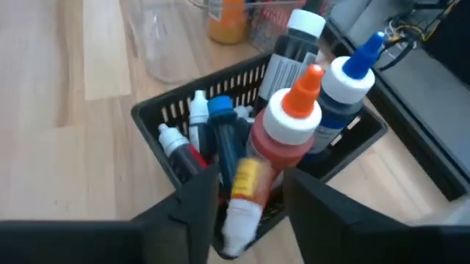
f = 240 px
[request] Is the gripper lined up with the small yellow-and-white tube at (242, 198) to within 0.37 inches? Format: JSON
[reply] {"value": false}
